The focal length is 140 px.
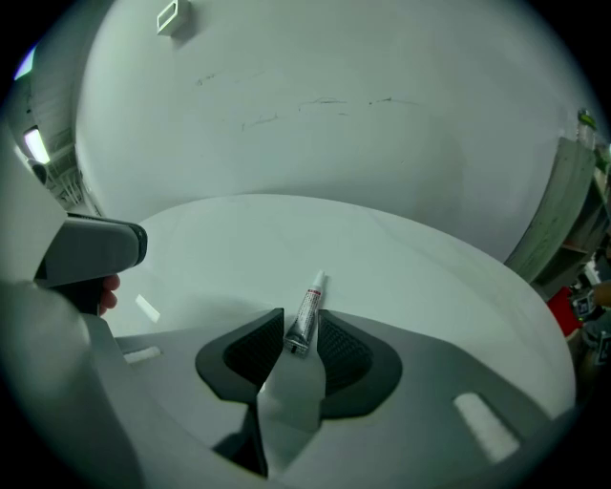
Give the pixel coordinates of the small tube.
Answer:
(308, 310)

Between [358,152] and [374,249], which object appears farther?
[358,152]

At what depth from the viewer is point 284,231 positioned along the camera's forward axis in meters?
0.208

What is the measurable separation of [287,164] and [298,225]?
163 millimetres

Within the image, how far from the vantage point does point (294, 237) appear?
7.71 inches

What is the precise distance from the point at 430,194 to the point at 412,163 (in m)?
0.079

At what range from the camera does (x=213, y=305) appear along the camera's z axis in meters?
0.128

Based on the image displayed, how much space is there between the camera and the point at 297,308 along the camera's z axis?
12.5cm

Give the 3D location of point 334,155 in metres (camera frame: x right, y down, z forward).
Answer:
(0.057, -0.172, 0.254)

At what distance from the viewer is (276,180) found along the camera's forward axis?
318 millimetres

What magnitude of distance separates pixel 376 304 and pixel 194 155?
1.693 feet

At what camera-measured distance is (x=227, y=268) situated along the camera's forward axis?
16.4 centimetres

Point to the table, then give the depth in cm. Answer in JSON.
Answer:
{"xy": [429, 278], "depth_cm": 12.3}

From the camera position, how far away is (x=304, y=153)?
0.265 metres

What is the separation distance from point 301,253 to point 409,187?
0.265m

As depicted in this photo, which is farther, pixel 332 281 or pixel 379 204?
pixel 379 204

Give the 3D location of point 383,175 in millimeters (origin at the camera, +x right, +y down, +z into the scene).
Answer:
(155, -136, 253)

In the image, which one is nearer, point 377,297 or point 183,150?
point 377,297

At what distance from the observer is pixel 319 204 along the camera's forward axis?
261 millimetres
